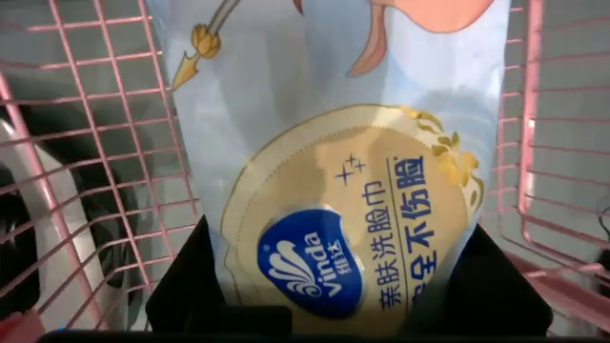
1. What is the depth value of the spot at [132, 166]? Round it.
around 77 centimeters
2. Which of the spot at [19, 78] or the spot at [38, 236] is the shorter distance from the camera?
the spot at [38, 236]
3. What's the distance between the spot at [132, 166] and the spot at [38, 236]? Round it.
around 25 centimeters
